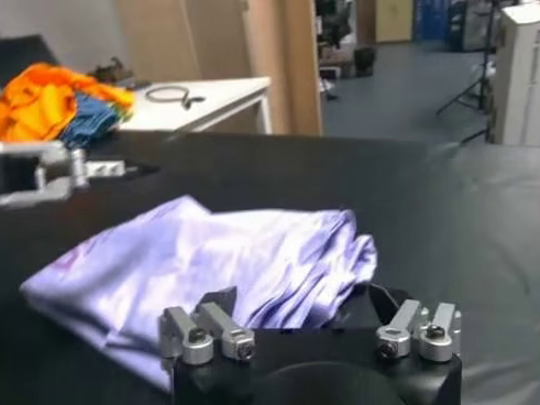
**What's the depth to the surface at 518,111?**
1.059 m.

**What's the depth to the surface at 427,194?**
0.434 m.

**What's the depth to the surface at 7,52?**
1.260 m.

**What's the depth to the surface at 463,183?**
0.440 m.

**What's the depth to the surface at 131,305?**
0.291 m.

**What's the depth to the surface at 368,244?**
0.326 m.

